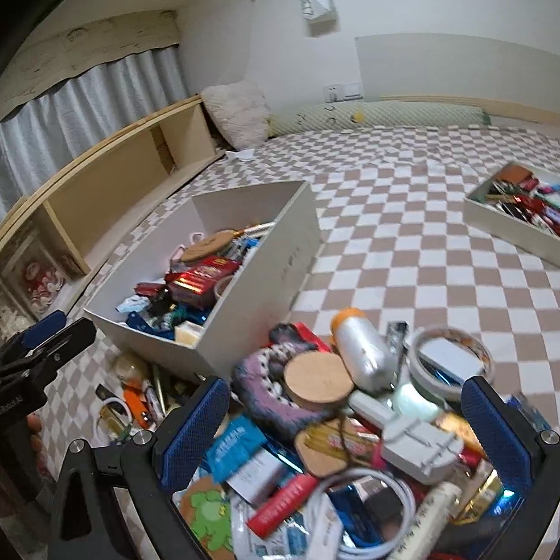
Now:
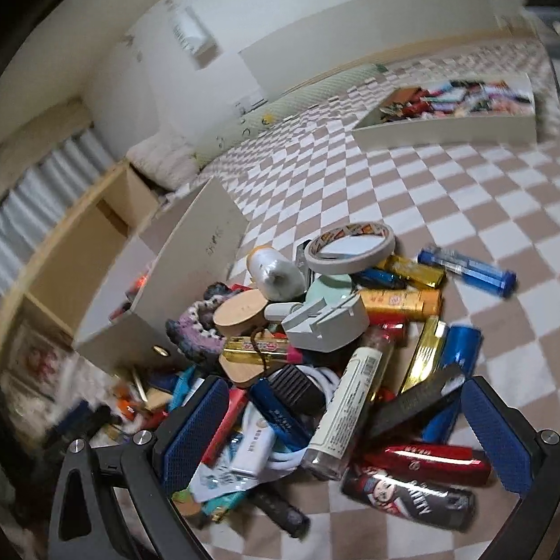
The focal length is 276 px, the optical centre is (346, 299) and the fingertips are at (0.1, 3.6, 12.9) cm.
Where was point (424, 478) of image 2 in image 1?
out of view
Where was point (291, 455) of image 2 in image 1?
[359, 550]
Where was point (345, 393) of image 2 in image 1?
[431, 524]
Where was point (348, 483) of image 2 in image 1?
out of view
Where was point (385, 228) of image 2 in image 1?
[486, 353]
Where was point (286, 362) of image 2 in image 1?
[368, 466]
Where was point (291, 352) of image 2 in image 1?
[376, 459]
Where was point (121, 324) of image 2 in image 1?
[169, 345]
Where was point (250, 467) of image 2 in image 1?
out of view
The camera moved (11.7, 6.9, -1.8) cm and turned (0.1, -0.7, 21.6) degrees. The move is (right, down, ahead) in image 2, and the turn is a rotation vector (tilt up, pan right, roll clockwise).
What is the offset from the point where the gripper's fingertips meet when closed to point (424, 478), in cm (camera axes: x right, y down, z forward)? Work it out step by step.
Same point in image 1: out of view, so can't triangulate
Depth ~ 13.0 cm
Right of the camera ~ 4.5 cm
Down from the camera ~ 10.3 cm
From the fingertips = (right, down, depth) - fingertips = (4.5, 10.3, 13.0) - (0.1, 3.6, 12.9) = (4.4, 6.7, 0.1) cm
Between the fingers? no
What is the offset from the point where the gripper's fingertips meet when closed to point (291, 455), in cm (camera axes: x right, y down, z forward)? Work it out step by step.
Same point in image 1: (359, 550)
Lens distortion: too large to triangulate
Depth ~ 16.0 cm
Right of the camera ~ -3.7 cm
Down from the camera ~ 10.3 cm
From the fingertips = (right, down, depth) - fingertips = (-3.7, 10.3, 16.0) - (0.1, 3.6, 12.9) = (-3.8, 6.7, 3.1) cm
Between the fingers? no
